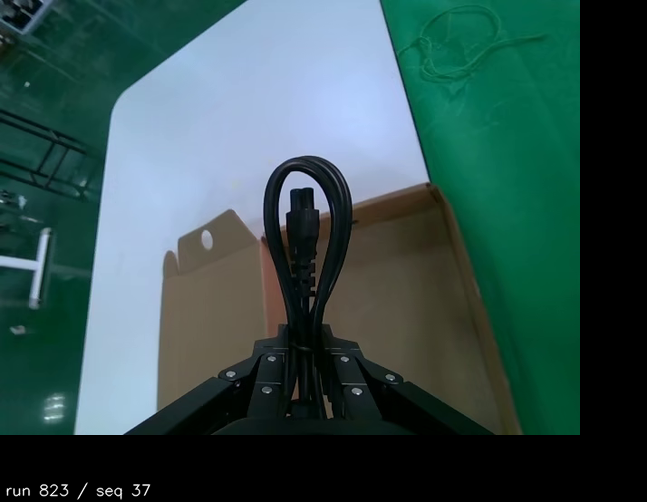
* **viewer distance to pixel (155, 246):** 47.2 cm.
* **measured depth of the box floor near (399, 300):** 31.2 cm.
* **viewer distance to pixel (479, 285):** 29.0 cm.
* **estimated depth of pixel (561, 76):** 29.5 cm.
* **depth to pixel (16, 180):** 272.6 cm.
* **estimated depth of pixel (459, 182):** 31.8 cm.
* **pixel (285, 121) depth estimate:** 42.0 cm.
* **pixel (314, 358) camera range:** 14.6 cm.
